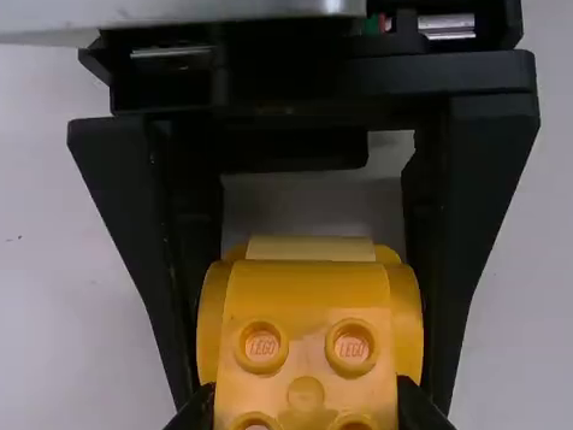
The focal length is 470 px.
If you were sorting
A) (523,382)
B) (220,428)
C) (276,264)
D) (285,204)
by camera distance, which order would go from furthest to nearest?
(285,204) > (523,382) > (276,264) > (220,428)

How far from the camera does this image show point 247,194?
6.55 inches

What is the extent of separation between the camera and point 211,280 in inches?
4.27

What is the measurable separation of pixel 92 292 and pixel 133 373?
3.1cm

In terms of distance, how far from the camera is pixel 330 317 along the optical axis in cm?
8.9

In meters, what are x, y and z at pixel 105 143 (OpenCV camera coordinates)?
(-0.039, -0.015, 0.103)

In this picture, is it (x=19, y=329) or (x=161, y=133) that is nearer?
(x=161, y=133)

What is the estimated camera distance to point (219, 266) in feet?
0.37

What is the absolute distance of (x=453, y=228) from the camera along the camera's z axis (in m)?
0.10

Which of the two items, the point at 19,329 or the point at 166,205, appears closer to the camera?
the point at 166,205

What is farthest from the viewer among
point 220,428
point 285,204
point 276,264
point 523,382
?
point 285,204

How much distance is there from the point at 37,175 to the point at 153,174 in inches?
3.67

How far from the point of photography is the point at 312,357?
0.09 meters

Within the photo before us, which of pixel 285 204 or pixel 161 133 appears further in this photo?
pixel 285 204

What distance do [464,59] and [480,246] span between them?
0.04m

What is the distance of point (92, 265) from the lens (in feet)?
0.51

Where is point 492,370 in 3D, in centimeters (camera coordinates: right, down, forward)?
(6.1, 4.6, 13.4)

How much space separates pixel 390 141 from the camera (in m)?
0.17

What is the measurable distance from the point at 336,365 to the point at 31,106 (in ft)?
0.56

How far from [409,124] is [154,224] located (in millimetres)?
68

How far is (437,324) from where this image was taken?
0.348ft

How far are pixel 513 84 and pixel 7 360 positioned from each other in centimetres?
15.5

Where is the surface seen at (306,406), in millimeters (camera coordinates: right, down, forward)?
(4, 34, 82)
